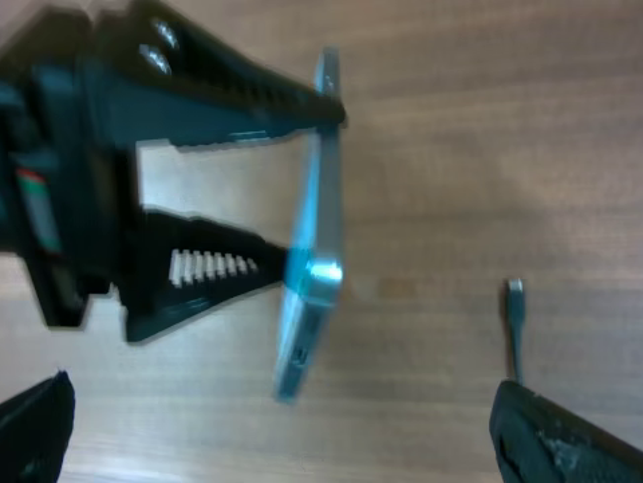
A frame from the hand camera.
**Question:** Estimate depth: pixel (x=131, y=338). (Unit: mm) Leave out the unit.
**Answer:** 167

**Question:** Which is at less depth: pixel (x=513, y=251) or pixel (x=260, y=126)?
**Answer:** pixel (x=260, y=126)

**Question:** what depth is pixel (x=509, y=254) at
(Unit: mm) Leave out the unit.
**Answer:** 326

